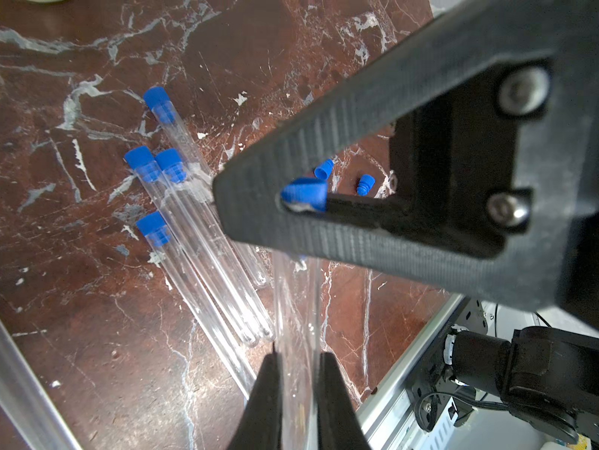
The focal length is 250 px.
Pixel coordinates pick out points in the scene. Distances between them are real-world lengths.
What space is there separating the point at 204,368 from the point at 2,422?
10.3cm

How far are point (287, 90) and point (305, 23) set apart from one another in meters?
0.083

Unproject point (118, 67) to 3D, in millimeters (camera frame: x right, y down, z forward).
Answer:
(-127, -104, 177)

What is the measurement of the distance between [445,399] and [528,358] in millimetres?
116

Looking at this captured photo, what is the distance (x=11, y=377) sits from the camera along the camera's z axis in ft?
0.451

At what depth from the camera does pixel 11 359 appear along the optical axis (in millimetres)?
138

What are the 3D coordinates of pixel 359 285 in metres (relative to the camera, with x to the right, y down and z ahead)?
(0.067, 0.062, 0.281)

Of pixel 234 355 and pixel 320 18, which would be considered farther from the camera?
pixel 320 18

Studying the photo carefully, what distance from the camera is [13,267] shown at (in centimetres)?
14.1

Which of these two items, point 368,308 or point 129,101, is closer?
point 129,101

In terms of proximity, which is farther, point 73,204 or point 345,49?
point 345,49

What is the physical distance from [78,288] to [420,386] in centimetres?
35.3

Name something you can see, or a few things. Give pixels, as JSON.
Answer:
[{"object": "held test tube", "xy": [297, 303]}]

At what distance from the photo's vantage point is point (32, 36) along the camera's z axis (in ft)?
0.506

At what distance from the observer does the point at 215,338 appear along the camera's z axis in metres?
0.195

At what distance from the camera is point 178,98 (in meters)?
0.197

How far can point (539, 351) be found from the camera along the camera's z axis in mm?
256

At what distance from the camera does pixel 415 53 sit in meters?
0.043
